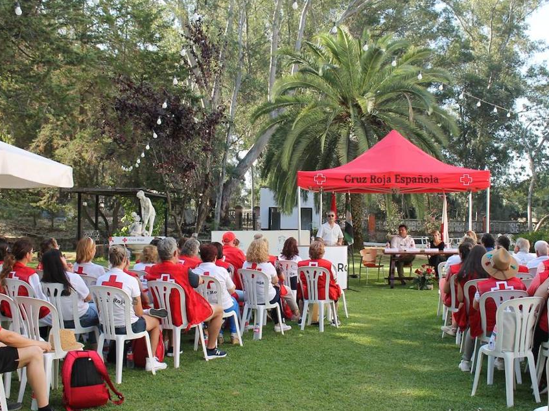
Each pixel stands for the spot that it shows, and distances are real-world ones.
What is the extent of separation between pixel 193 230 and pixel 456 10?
63.8 feet

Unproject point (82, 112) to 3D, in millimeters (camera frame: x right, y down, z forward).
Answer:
(-6450, -3134, 20882)

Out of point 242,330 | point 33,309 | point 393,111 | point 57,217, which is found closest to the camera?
point 33,309

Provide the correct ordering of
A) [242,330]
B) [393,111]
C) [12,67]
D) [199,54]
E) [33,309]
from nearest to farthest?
[33,309] < [242,330] < [12,67] < [393,111] < [199,54]

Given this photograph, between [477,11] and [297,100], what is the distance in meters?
18.2

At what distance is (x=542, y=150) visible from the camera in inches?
1269

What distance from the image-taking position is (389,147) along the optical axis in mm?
12203

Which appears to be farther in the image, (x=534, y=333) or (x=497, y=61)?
(x=497, y=61)

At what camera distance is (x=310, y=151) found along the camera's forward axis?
1812 cm

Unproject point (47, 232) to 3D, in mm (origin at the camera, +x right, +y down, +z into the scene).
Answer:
(-9935, 1197, 27097)

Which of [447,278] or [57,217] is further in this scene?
[57,217]

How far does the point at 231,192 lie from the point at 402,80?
9.79 m

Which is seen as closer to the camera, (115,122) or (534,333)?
(534,333)

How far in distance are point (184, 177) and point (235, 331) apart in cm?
1258

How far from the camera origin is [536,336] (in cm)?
511

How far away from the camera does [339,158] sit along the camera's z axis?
1693cm

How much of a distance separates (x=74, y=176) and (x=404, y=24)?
1787 cm

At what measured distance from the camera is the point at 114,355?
6309mm

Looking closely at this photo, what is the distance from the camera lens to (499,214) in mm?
33681

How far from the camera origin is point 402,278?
12.9 meters

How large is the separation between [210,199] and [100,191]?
821 cm

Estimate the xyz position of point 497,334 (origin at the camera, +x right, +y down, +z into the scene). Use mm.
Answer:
(1768, 1028, 4842)

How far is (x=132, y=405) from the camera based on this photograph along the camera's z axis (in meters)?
4.75
